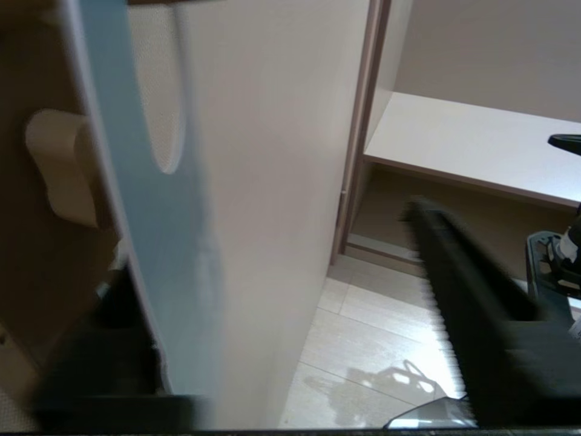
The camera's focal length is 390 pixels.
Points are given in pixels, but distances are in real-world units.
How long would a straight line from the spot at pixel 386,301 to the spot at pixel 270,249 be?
About 0.808 meters.
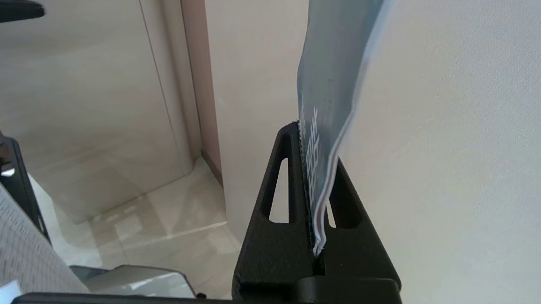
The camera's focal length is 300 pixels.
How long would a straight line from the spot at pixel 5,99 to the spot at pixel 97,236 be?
About 0.545 meters.
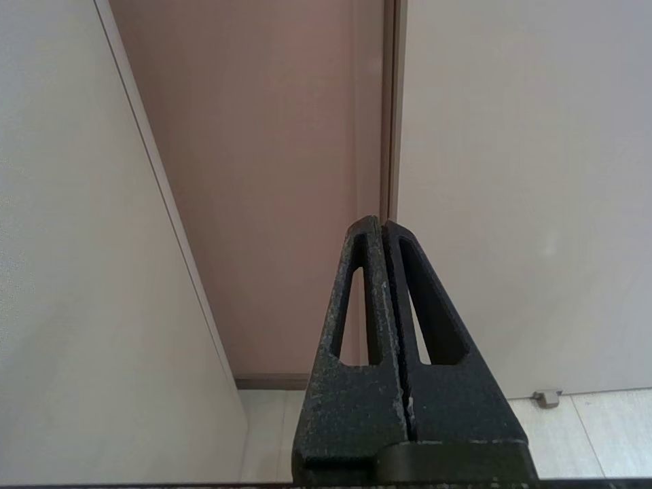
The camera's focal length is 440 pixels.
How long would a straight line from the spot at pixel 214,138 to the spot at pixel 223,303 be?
About 0.327 meters.
